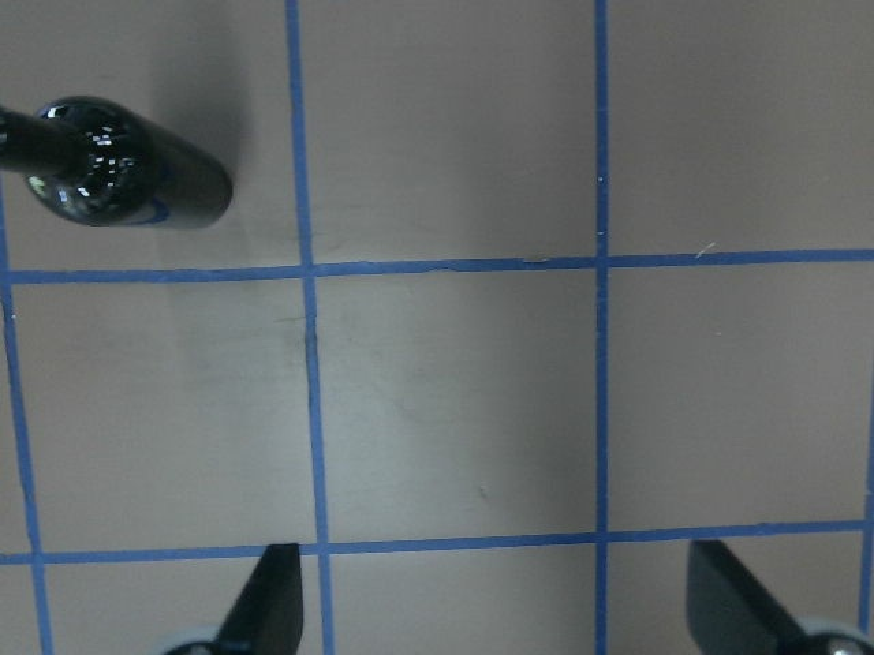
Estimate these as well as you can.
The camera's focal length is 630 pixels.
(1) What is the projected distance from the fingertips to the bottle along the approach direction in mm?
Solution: 181 mm
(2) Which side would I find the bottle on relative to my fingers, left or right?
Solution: Left
